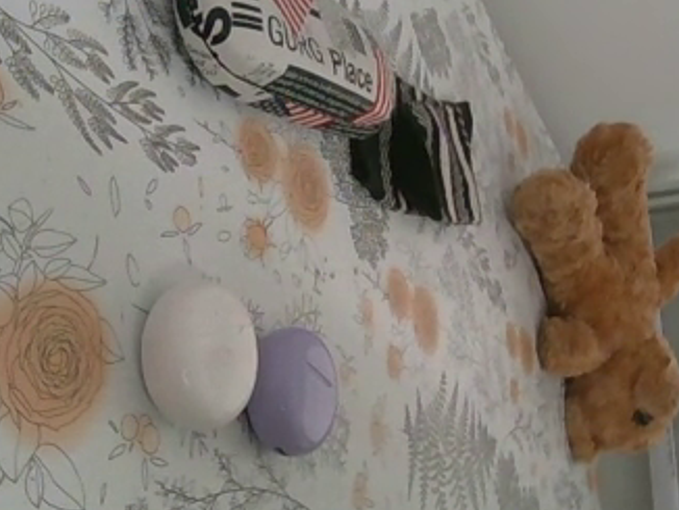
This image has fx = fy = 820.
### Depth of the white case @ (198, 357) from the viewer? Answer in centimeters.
26.0 cm

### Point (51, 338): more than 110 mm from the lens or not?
yes

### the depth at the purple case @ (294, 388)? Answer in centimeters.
31.2 cm

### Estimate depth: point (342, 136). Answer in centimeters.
42.1 cm

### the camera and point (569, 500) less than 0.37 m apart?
no

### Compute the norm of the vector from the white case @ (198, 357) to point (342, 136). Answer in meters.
0.192 m

